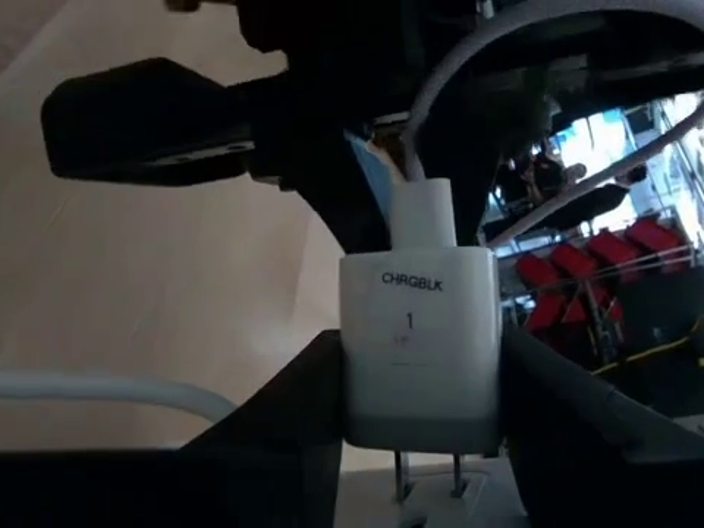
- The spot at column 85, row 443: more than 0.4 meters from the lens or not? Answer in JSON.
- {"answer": false}
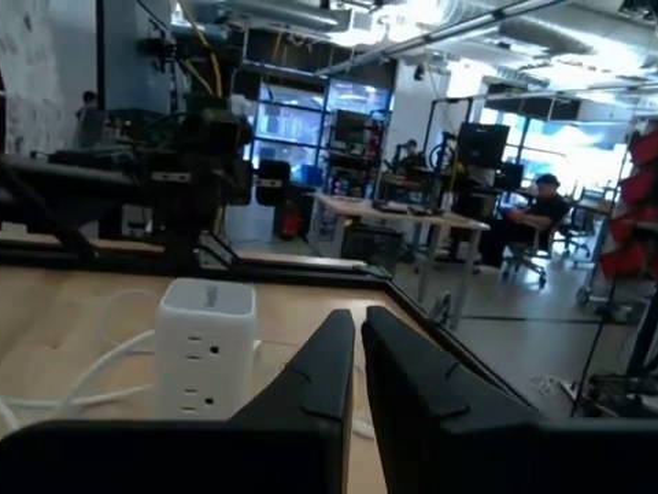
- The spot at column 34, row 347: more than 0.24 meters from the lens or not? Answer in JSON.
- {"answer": true}
